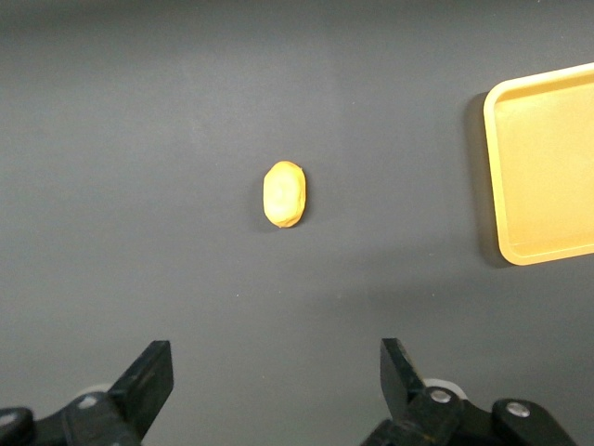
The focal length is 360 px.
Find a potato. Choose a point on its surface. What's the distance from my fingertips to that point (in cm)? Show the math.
Where the fingertips would meet: pixel (277, 363), depth: about 16.4 cm
Potato: pixel (285, 193), depth: about 49.7 cm
Forward = object depth - fingertip depth = 49.7 - 16.4 = 33.3 cm
Right of the fingertips: about -1.0 cm
Down from the fingertips: about -10.8 cm
Distance = sqrt(forward^2 + right^2 + down^2) = sqrt(33.3^2 + (-1.0)^2 + (-10.8)^2) = 35.0 cm
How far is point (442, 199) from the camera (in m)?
0.54
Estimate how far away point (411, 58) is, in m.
0.51
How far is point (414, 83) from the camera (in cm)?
51.9
